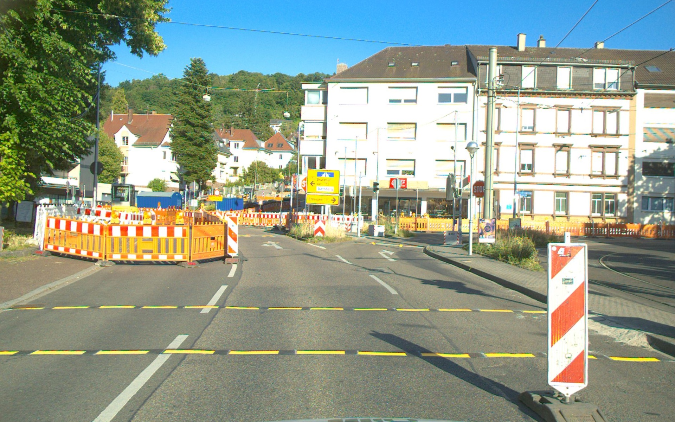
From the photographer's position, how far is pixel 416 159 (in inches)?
1911

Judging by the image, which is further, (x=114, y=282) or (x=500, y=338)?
(x=114, y=282)

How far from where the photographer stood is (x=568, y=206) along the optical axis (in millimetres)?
47603

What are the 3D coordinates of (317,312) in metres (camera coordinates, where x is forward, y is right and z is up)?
(8.58, -0.39, -1.50)

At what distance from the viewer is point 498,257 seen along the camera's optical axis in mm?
17808

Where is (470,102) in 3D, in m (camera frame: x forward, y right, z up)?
(47.87, 10.73, 8.46)

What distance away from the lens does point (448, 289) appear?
1127 centimetres

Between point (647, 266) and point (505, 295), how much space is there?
36.5 feet

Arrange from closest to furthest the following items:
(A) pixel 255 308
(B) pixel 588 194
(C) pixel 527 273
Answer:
(A) pixel 255 308
(C) pixel 527 273
(B) pixel 588 194

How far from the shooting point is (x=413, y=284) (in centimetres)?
1192

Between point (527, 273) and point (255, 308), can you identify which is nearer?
point (255, 308)

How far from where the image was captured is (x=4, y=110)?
52.7 feet

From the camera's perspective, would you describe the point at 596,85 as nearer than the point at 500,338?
No

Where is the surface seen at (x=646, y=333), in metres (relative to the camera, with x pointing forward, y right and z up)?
(7.20, 3.85, -1.52)

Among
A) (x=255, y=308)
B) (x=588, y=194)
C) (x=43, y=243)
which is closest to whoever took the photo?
(x=255, y=308)

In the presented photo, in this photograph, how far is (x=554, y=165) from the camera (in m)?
47.8

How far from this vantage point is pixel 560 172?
156 ft

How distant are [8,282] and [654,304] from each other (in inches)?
490

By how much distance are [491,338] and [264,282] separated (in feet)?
19.3

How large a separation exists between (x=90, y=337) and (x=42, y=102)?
1222cm

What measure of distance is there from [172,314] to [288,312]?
167 cm

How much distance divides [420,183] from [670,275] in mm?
31055

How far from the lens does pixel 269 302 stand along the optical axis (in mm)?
9405
